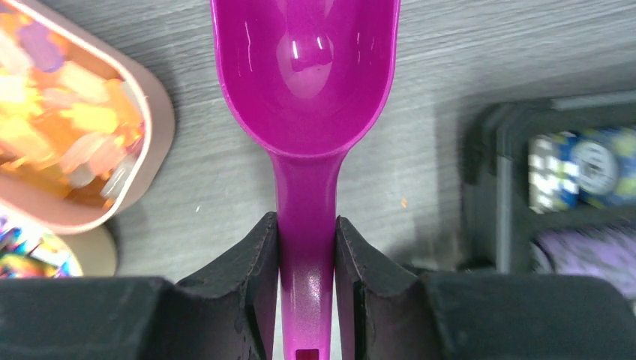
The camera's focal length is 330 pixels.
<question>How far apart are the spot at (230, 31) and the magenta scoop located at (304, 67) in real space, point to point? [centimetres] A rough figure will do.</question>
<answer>Approximately 3 cm.</answer>
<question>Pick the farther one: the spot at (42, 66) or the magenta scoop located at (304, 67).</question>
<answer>The spot at (42, 66).</answer>
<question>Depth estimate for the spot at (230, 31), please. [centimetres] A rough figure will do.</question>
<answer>Approximately 11 cm.</answer>
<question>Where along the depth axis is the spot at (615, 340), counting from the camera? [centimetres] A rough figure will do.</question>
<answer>Approximately 3 cm.</answer>
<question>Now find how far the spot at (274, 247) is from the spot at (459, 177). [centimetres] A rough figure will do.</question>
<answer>Approximately 15 cm.</answer>
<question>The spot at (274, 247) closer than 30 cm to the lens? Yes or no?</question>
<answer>Yes.</answer>
